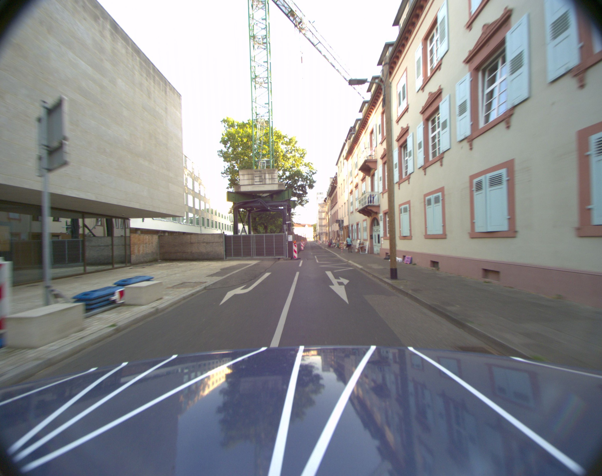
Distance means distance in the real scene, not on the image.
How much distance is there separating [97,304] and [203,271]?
6931mm

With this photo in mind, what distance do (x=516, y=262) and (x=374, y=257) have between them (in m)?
10.8

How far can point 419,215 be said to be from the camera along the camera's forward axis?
9736 mm

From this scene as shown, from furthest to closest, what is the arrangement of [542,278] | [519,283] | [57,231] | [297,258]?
[57,231]
[297,258]
[519,283]
[542,278]

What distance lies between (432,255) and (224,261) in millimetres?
13525

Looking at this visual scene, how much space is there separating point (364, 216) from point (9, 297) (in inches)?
735

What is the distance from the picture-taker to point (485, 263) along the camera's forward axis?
20.3ft

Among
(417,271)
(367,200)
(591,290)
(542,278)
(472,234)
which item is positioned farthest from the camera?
(367,200)

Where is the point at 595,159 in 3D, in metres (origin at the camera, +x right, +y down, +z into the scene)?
(5.18, -1.43, 3.74)

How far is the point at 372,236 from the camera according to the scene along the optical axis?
17.9 m

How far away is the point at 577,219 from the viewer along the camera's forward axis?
4.03 metres

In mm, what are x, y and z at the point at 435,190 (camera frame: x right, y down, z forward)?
(5326, -1967, 8442)

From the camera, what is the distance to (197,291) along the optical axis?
7.08m

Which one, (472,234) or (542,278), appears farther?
(472,234)

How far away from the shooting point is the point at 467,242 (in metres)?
6.83

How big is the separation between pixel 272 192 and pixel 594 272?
2026 centimetres

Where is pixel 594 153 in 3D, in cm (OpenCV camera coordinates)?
(517, -152, 373)

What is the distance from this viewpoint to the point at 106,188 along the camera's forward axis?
26.3 ft

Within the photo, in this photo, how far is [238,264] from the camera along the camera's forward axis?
46.9 feet

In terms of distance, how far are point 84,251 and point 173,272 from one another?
10016 mm

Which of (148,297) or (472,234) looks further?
(472,234)

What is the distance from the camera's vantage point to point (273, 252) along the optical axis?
53.6 feet

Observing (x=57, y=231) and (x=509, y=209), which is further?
(x=57, y=231)
